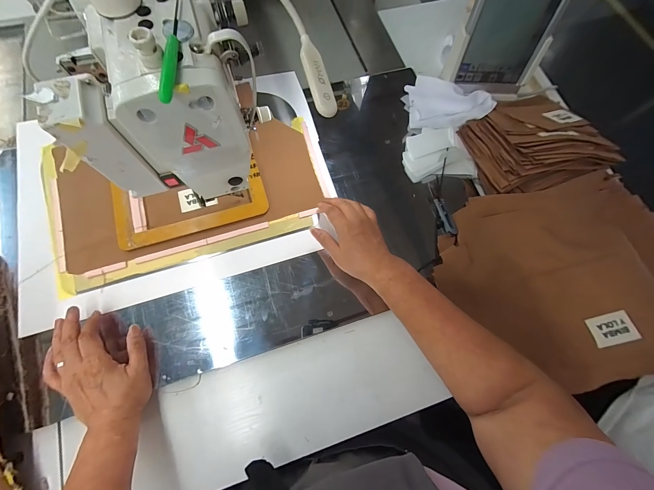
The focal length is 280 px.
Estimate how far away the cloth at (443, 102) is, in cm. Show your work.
Edges: (405, 105), (497, 102)
True span ≈ 17.7 cm
Span in the image = √((497 - 405)² + (105 - 102)²) = 92 px
Distance from the camera = focal length × true span / span in the image = 280 × 17.7 / 92 = 53.9 cm
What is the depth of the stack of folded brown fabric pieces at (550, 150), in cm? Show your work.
Edges: (485, 191), (619, 148)
True span ≈ 24.7 cm
Span in the image = √((619 - 485)² + (191 - 148)²) = 141 px
Distance from the camera = focal length × true span / span in the image = 280 × 24.7 / 141 = 49.0 cm
